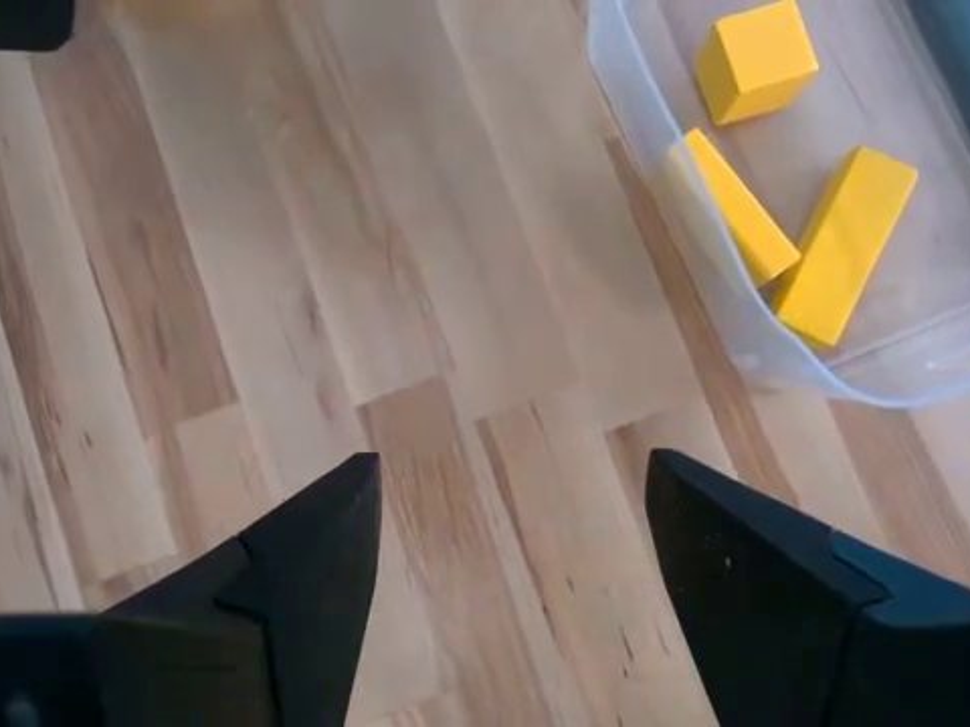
The distance from the fingertips to the yellow block at (871, 184) is 22 centimeters.
